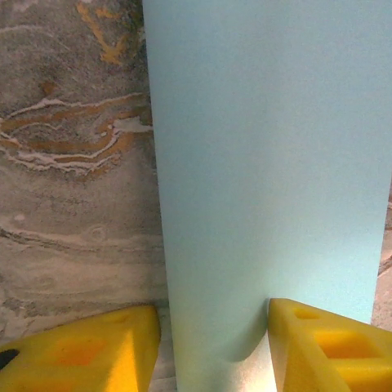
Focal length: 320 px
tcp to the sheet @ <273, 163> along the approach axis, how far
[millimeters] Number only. 18
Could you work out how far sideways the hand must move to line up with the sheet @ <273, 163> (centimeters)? 1.8 to the right
